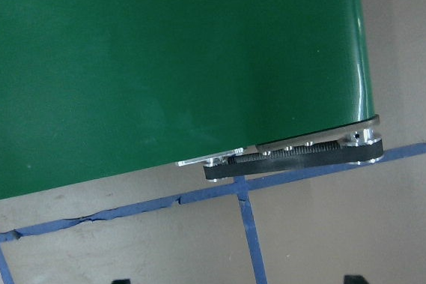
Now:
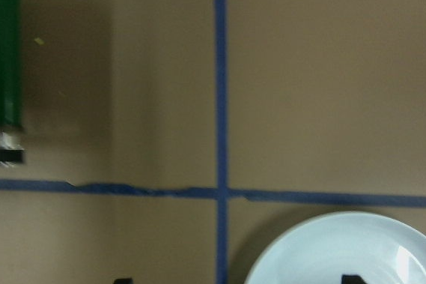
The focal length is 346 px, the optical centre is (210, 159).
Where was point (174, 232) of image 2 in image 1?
out of view
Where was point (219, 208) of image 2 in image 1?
out of view
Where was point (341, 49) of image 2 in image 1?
out of view
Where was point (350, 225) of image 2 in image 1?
out of view
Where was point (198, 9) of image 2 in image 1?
out of view
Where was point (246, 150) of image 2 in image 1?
out of view
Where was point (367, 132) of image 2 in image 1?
out of view
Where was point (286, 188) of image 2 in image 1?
out of view
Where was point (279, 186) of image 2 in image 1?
out of view
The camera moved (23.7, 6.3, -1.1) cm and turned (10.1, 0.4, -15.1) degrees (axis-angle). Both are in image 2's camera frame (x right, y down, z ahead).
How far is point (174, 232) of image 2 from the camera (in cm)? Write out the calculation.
Match in image 1: out of view, so can't triangulate
Depth by eye ≈ 30.2 cm
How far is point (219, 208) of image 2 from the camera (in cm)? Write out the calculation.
Match in image 1: out of view, so can't triangulate
Depth by eye ≈ 29.8 cm
